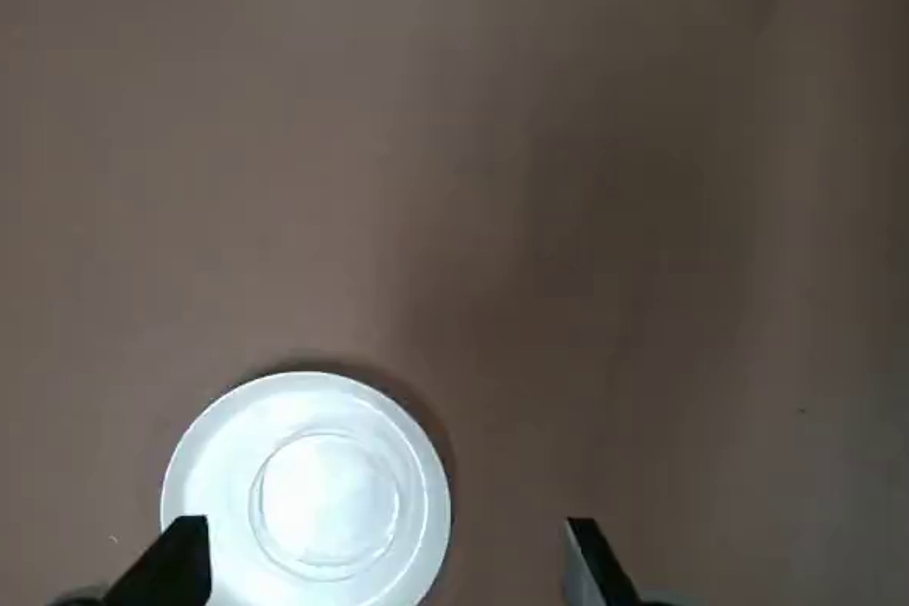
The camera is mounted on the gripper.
**Question:** To center the gripper on the white disc at (317, 482), go left or right?
**Answer:** left

**Question:** How much does the wrist need to advance for the fingertips to be even with the white disc at (317, 482)?
**Answer:** 9 inches

